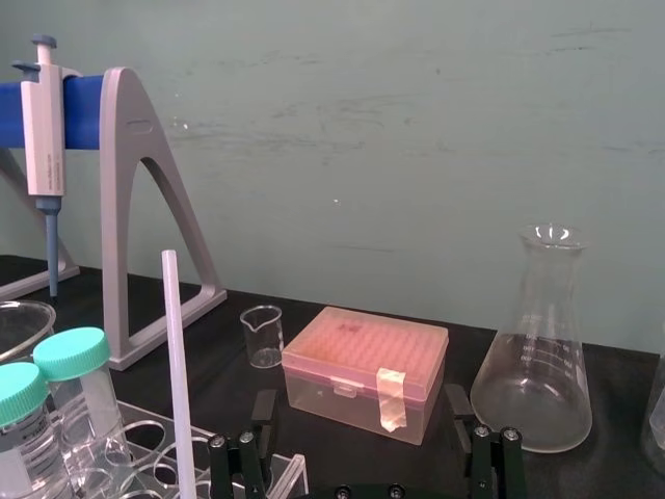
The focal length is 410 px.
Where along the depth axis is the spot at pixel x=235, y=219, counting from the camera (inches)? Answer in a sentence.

The spot at pixel x=235, y=219 lies at roughly 33.6 inches from the camera.

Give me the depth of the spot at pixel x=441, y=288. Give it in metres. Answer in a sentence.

The camera is separated from the spot at pixel x=441, y=288 by 0.725 metres.

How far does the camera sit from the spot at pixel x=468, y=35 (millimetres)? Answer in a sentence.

Looking through the camera, the spot at pixel x=468, y=35 is about 572 millimetres away.

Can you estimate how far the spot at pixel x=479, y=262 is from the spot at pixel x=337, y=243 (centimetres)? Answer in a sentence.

The estimated distance from the spot at pixel x=479, y=262 to the spot at pixel x=337, y=243 is 25.8 centimetres.

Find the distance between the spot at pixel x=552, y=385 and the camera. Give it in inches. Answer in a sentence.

In this image, the depth of the spot at pixel x=552, y=385 is roughly 11.9 inches.

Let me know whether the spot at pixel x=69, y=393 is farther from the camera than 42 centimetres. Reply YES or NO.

NO.

